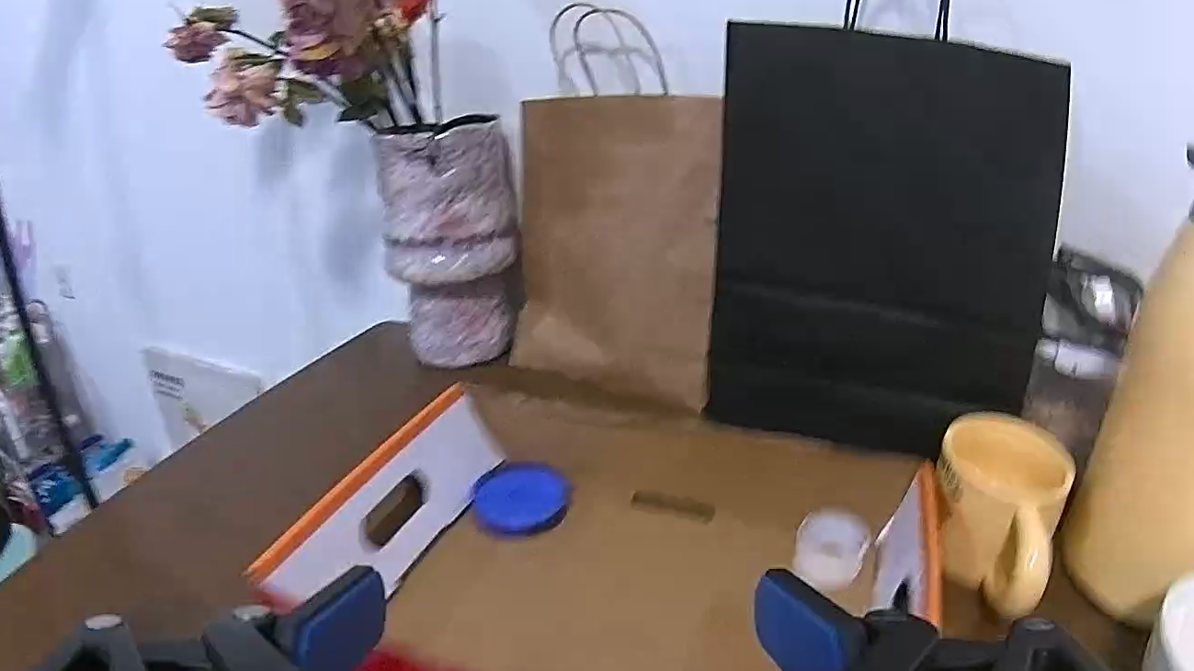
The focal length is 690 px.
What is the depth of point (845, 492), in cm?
41.6
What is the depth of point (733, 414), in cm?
55.2
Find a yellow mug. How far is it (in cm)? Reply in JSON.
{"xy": [996, 551], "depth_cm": 35.2}
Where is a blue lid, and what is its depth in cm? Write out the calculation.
Pixel: (522, 497)
Edges: (471, 499), (569, 499)
Size in the image = 569 - 471 = 98 px
Actual size ~ 6.8 cm
Distance = focal length * actual size / size in the image = 690 * 6.8 / 98 = 47.9 cm
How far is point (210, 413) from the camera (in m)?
1.18
